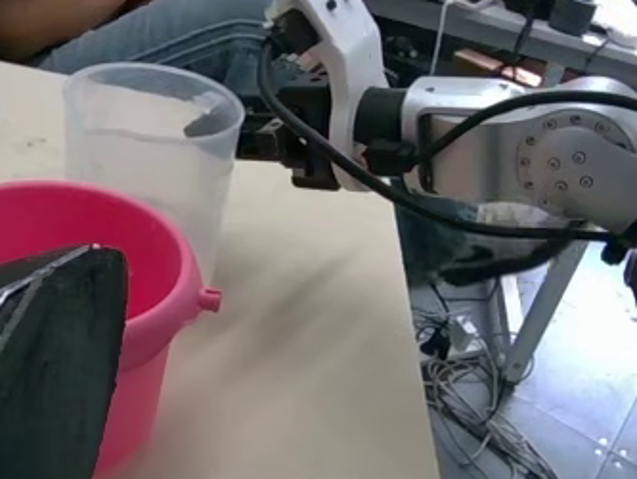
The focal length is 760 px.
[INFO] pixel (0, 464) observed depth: 6.0 cm
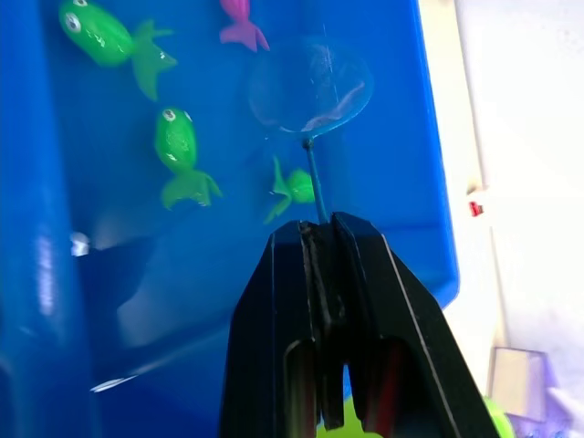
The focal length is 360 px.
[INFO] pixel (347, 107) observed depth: 17.3 cm
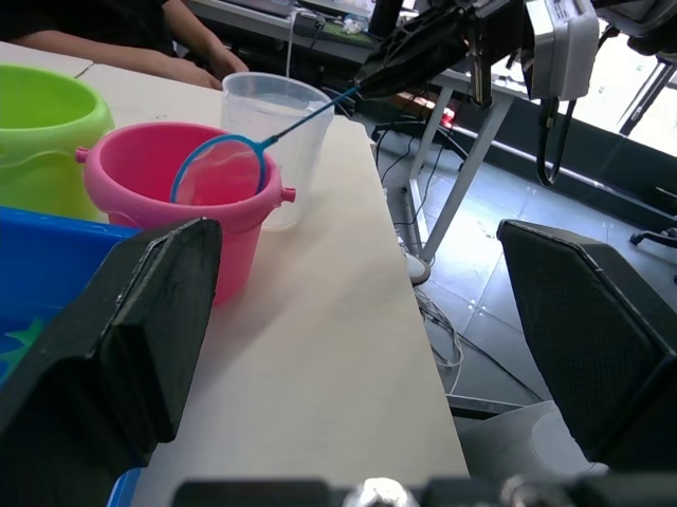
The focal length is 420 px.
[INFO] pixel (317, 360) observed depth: 27.7 cm
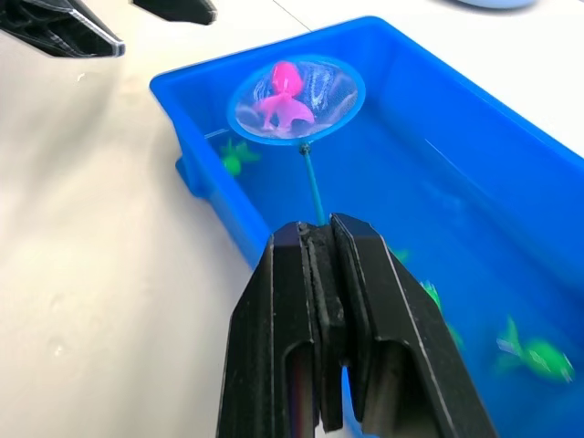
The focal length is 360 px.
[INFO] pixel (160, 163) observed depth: 28.2 cm
